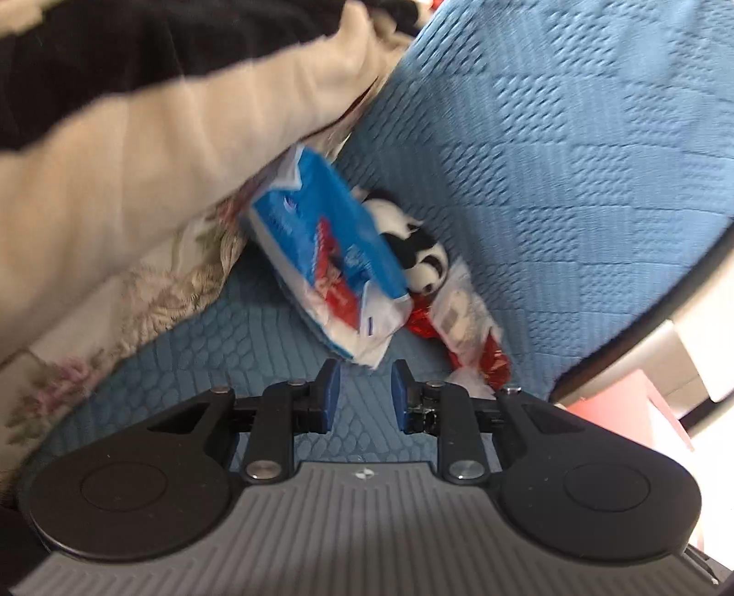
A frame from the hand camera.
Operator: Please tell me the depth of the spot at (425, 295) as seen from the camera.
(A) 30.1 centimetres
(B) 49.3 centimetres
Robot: (A) 30.1 centimetres
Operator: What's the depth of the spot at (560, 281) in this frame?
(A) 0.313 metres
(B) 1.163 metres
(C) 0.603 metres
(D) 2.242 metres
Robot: (A) 0.313 metres
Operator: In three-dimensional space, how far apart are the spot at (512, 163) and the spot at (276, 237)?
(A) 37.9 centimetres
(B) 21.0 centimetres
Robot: (B) 21.0 centimetres
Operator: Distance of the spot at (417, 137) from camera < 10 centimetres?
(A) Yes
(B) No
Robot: (B) No
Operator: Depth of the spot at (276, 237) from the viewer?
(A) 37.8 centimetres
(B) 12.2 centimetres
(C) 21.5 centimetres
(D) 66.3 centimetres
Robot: (C) 21.5 centimetres
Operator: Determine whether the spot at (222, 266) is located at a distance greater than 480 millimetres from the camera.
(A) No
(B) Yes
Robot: (A) No
